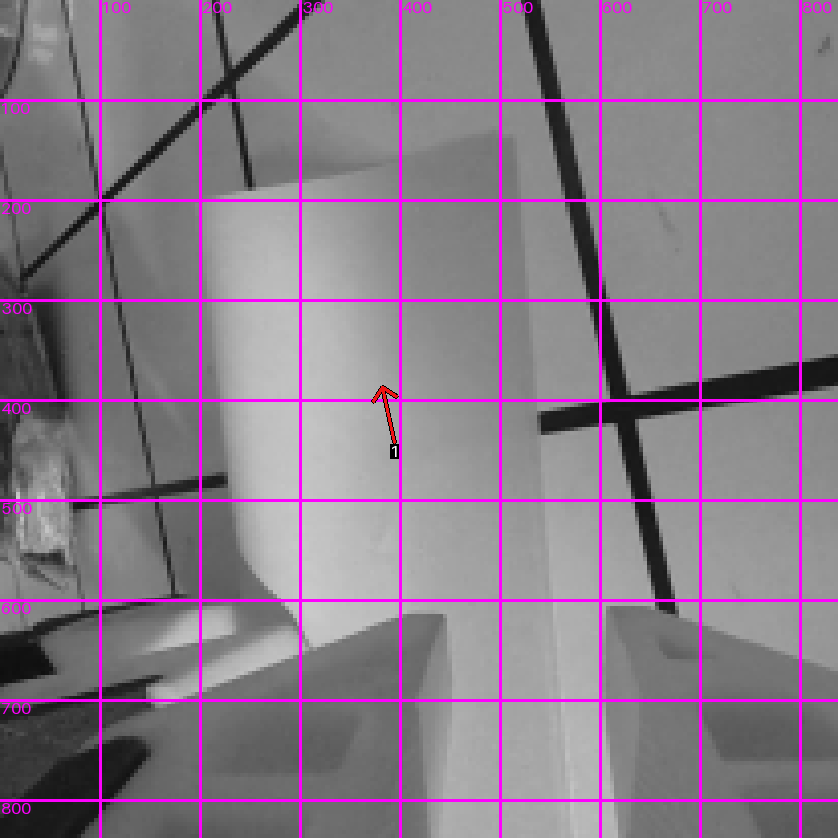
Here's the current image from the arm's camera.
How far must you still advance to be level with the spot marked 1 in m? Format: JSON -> {"answer_m": 0.082}
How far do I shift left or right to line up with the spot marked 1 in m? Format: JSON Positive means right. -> {"right_m": -0.028}
